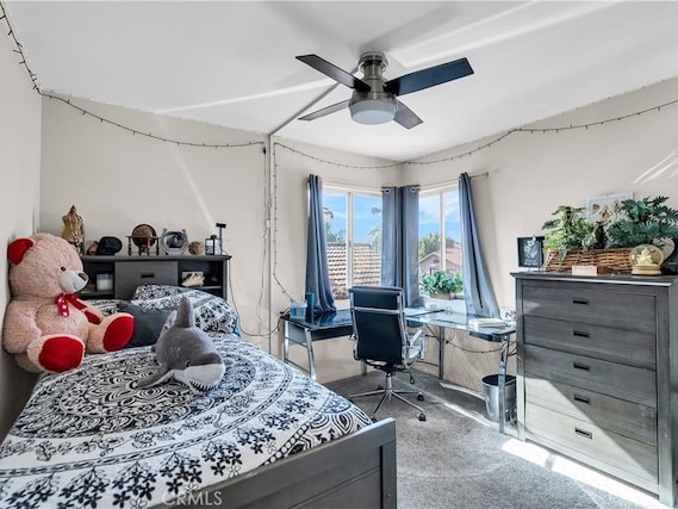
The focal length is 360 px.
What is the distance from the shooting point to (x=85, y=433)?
113 centimetres

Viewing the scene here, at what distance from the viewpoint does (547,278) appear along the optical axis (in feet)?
8.00

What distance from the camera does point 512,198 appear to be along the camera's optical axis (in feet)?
10.7

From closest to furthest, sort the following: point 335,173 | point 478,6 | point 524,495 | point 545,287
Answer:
point 478,6 → point 524,495 → point 545,287 → point 335,173

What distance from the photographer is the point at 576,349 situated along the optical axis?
2.30 meters

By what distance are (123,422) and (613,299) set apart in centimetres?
256

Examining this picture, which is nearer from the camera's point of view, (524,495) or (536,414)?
(524,495)

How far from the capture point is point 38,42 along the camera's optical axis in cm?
199

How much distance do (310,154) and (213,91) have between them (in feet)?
4.46

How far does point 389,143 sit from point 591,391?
272 cm

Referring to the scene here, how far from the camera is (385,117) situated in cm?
210

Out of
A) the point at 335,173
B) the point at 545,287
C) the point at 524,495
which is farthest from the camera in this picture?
the point at 335,173

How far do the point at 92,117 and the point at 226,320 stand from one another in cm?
183

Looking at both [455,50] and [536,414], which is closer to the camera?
[455,50]

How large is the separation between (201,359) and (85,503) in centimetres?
65

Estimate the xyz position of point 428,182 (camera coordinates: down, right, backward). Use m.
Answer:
(-0.82, 1.03, -4.09)

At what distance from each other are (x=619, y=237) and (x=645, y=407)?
1.01 metres

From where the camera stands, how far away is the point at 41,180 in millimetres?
2530

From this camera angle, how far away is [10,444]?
107 cm

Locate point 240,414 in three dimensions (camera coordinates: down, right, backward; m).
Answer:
(0.56, -0.34, -1.25)

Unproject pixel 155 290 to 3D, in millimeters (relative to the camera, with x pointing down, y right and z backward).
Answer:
(255, -1308, -2573)

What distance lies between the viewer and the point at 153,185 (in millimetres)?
2943

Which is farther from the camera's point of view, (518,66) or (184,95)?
(184,95)
